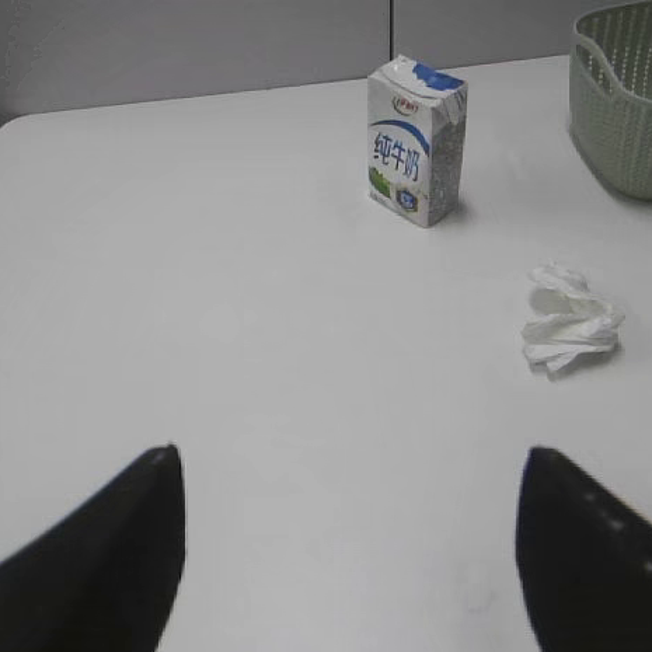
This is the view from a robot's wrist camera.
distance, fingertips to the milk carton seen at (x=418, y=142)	14.9 in
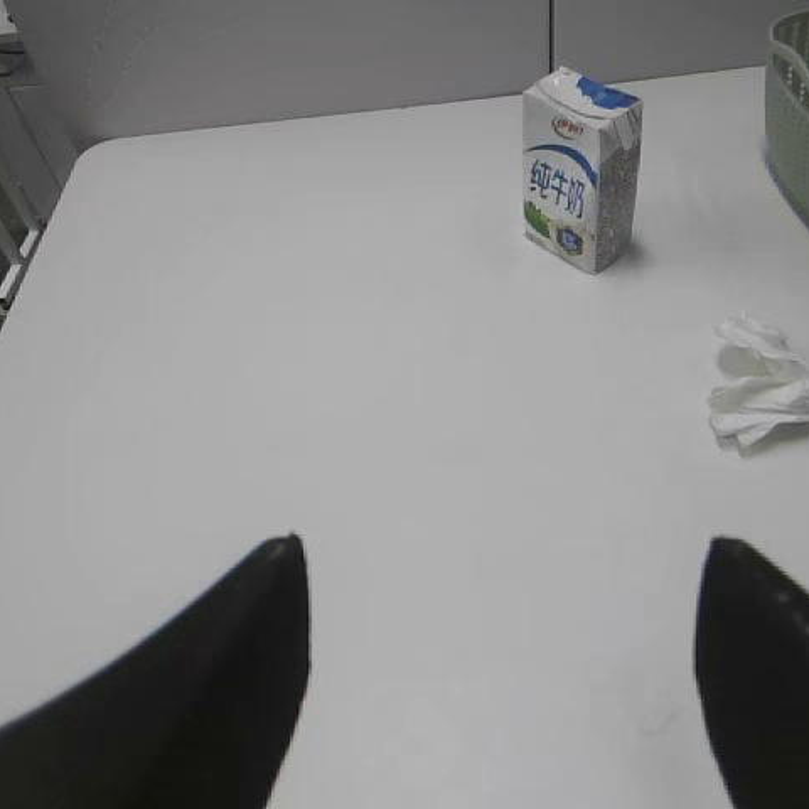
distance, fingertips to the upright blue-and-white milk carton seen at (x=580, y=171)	15.0 in
